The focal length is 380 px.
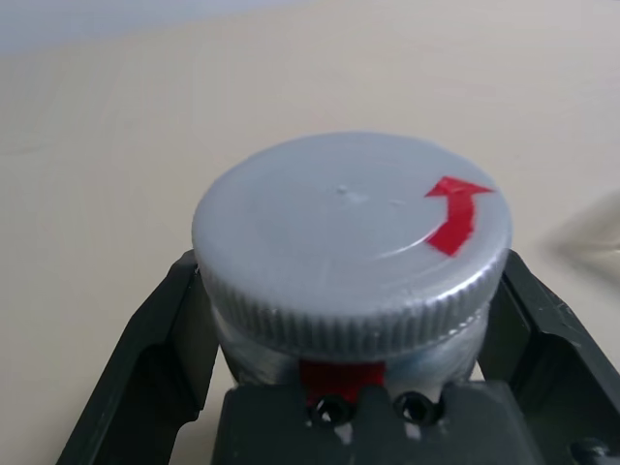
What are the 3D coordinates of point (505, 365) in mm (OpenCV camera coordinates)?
(43, 29, 83)

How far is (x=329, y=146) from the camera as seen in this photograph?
0.273 feet

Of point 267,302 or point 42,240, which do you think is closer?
point 267,302

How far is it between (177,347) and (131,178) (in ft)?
0.619

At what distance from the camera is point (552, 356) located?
0.241 ft

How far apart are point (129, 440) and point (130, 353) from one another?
0.015m

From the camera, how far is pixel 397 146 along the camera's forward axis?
8.2 cm

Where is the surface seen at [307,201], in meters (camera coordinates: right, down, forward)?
(0.000, -0.006, 0.070)

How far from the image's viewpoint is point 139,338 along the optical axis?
0.248ft

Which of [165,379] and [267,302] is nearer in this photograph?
[267,302]

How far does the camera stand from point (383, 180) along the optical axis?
0.074 m

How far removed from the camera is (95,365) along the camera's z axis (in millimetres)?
158

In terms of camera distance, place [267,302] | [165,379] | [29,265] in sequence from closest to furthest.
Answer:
[267,302] → [165,379] → [29,265]

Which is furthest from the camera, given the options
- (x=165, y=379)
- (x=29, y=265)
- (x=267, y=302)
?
(x=29, y=265)

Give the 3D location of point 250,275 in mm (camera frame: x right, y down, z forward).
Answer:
(-9, 6, 59)

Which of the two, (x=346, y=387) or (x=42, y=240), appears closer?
(x=346, y=387)

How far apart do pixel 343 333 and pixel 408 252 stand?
0.65 inches

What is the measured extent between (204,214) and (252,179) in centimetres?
1.2

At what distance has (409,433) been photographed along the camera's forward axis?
0.055 metres

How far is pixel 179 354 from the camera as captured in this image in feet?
0.260

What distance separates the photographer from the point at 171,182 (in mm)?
232

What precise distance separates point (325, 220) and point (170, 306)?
0.135 feet

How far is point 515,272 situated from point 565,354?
2.1 cm
